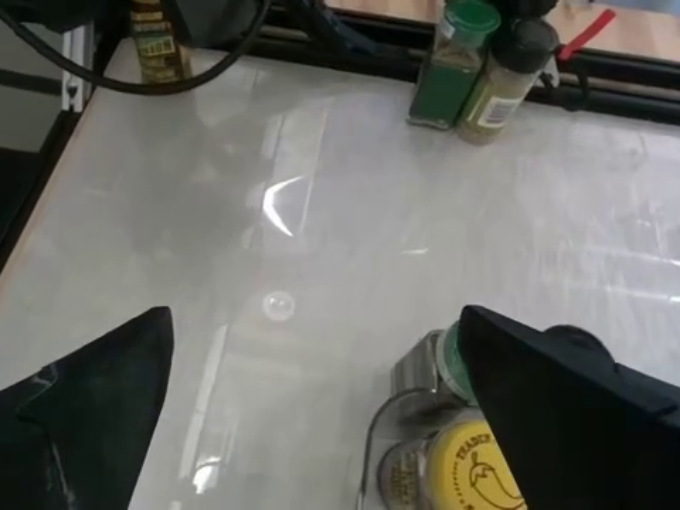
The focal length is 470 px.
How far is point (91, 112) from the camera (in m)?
0.429
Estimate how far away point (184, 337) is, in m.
0.334
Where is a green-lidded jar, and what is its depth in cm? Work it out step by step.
Pixel: (471, 21)
Endpoints: (431, 55), (476, 74)
Size in pixels = √((476 − 431)² + (74 − 55)²) = 49 px
True size ≈ 4.0 cm
Distance = focal length × true size / size in pixels = 470 × 4.0 / 49 = 38.4 cm
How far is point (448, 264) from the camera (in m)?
0.374
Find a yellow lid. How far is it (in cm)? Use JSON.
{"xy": [473, 483], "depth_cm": 19.5}
